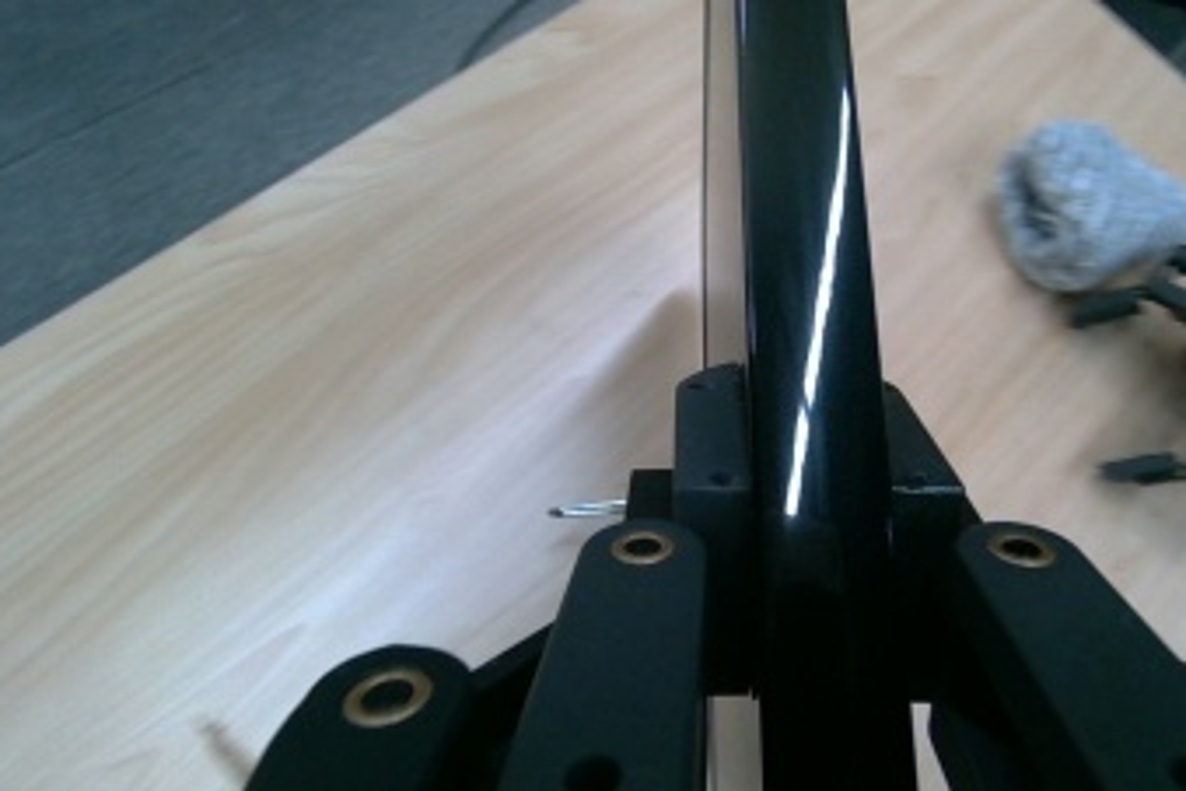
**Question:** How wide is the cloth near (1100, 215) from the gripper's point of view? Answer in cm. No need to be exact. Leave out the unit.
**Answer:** 10

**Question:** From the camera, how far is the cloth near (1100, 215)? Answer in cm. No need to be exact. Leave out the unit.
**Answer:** 42

